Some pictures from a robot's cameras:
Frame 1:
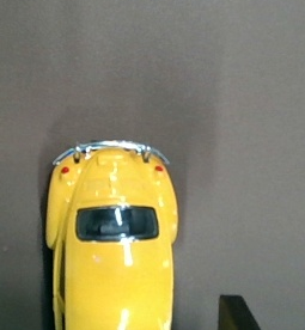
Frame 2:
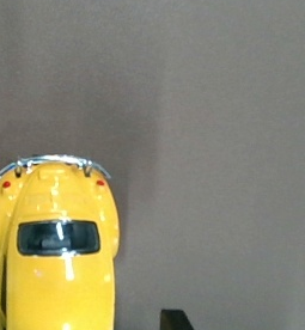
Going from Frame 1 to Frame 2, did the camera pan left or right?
right
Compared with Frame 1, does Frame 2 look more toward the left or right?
right
